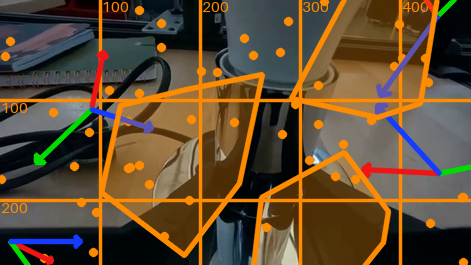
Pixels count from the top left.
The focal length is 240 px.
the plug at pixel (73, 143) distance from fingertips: 5.3 inches.
